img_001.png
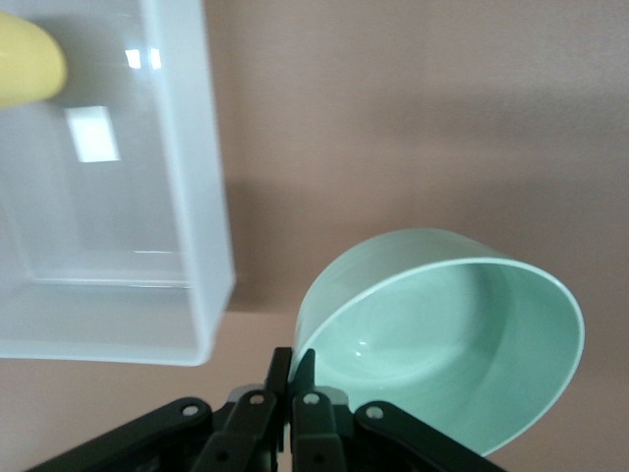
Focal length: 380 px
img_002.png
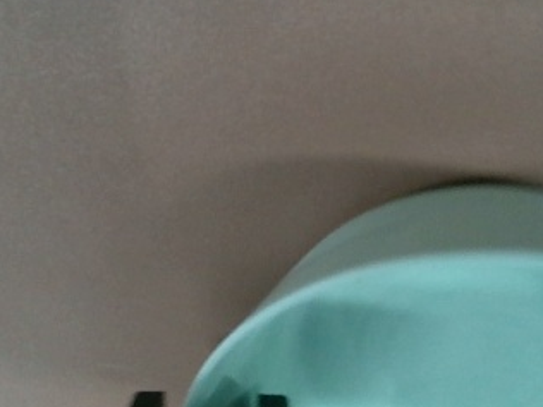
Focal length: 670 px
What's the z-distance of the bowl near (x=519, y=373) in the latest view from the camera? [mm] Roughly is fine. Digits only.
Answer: 152
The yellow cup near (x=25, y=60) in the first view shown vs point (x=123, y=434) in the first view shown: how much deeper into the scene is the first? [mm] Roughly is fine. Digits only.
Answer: 167
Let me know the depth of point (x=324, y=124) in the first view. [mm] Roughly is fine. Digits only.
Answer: 307
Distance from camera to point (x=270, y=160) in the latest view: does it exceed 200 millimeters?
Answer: No.
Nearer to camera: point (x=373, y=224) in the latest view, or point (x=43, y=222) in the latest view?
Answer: point (x=373, y=224) in the latest view
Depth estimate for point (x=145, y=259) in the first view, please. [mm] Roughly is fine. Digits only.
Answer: 368
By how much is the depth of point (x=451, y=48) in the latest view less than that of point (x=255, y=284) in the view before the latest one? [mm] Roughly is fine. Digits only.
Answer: 242
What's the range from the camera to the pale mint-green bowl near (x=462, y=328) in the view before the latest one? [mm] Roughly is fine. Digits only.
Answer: 192
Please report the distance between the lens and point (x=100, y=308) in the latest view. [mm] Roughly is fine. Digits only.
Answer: 181
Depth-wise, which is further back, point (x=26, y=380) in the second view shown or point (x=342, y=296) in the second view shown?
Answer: point (x=26, y=380) in the second view shown
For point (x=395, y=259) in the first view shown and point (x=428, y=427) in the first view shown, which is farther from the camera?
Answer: point (x=395, y=259) in the first view shown
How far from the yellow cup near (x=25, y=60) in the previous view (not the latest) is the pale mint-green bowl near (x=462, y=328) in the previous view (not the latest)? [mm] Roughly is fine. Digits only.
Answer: 334
